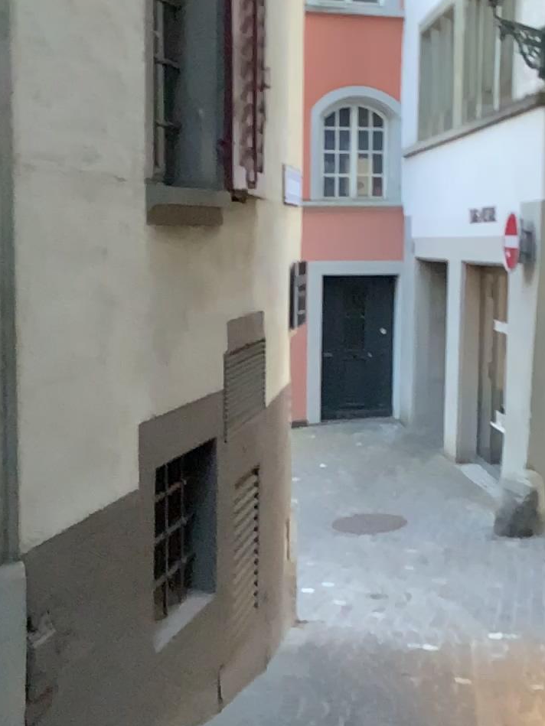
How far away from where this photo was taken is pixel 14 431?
328cm

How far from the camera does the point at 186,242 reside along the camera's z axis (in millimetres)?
4797

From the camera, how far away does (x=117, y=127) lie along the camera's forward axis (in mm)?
3929

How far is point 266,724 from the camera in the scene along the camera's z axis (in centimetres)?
498

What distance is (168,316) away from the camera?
4673mm

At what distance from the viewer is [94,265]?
147 inches

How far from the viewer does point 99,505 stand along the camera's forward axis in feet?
12.9
